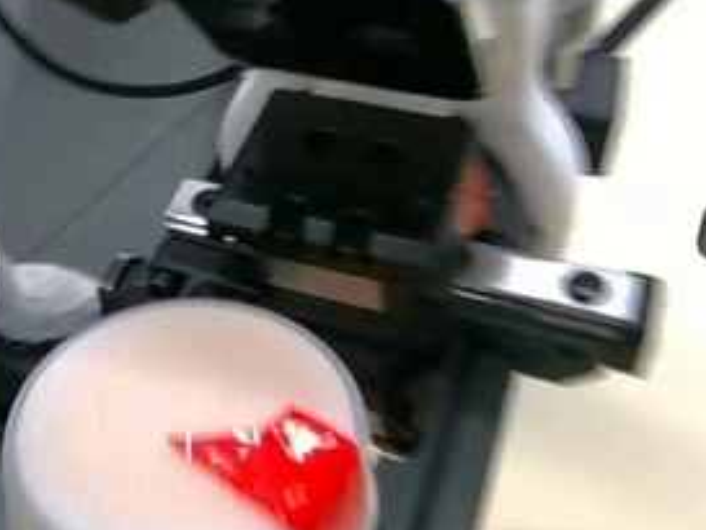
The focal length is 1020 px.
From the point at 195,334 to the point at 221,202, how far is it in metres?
0.046

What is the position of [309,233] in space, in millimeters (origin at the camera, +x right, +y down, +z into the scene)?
(-7, -5, 150)

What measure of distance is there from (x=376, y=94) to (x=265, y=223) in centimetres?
2.8

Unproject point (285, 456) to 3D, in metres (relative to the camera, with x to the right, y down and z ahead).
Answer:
(-0.007, 0.019, 0.101)

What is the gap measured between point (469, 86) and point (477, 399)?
0.047 meters

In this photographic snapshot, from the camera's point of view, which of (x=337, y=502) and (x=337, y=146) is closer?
(x=337, y=502)

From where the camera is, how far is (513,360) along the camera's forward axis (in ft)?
0.534

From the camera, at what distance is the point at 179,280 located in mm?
160

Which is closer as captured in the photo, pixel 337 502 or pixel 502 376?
pixel 337 502

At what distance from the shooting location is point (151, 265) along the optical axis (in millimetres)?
162

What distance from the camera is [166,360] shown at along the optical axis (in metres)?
0.111

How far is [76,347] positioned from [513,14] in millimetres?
77

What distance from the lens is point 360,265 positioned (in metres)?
0.149

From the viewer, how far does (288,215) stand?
15.3 cm

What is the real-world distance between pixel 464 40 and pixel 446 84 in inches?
0.87

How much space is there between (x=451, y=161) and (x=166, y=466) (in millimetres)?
73

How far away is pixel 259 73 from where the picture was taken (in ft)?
0.548

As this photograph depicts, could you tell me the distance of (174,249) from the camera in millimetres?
163

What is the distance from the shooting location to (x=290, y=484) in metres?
0.099

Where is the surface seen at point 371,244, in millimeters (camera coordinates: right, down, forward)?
(3, -3, 148)
